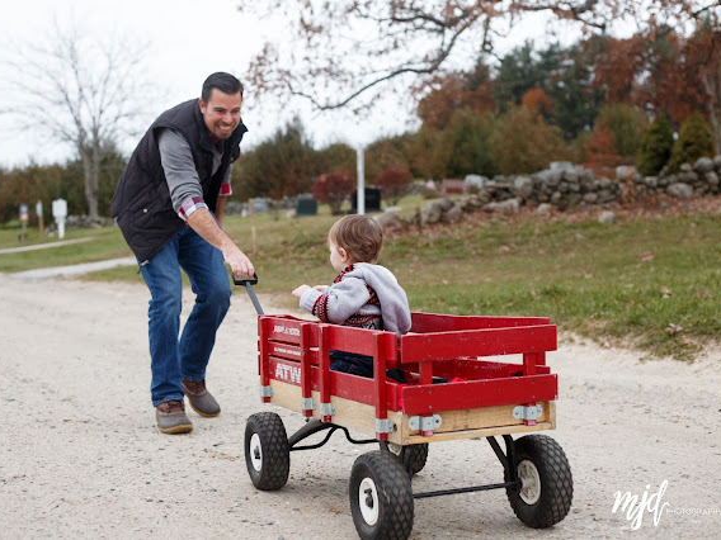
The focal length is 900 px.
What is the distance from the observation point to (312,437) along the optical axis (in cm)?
561

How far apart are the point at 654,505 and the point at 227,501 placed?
1915mm

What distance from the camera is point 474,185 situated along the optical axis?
24.5 meters

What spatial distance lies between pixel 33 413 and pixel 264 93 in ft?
50.0

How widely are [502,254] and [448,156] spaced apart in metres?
19.9

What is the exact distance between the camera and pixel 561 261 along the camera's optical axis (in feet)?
48.1

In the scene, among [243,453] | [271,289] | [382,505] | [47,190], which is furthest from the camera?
[47,190]

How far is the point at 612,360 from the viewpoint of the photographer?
7.55m

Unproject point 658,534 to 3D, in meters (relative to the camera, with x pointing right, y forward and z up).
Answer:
(1.18, 3.58, -1.05)

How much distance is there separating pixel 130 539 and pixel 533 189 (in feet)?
59.5

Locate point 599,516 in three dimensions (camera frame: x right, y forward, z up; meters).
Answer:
(1.02, 3.84, -1.05)

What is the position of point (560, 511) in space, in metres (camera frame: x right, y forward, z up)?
(0.80, 3.60, -0.96)

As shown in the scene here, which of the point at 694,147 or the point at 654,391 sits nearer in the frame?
the point at 654,391

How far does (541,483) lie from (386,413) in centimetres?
69

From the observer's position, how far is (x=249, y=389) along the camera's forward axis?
698cm

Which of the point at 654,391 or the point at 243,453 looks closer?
the point at 243,453

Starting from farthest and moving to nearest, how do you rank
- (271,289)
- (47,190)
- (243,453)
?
(47,190) > (271,289) > (243,453)

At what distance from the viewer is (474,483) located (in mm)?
4385

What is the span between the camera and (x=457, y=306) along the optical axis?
10.4 metres

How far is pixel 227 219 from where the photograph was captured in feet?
120

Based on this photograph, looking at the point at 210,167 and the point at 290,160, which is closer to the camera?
the point at 210,167

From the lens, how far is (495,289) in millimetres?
11447

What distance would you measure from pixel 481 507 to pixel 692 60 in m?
29.3
